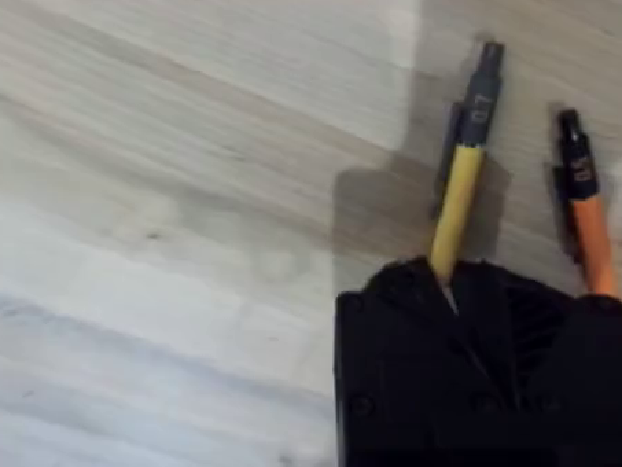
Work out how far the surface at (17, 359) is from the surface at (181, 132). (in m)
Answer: 0.165
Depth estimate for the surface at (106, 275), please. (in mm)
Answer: 229
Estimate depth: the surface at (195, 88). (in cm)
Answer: 17.8
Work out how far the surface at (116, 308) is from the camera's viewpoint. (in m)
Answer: 0.239
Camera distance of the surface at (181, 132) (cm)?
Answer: 18.8
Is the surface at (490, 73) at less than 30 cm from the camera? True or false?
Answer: True
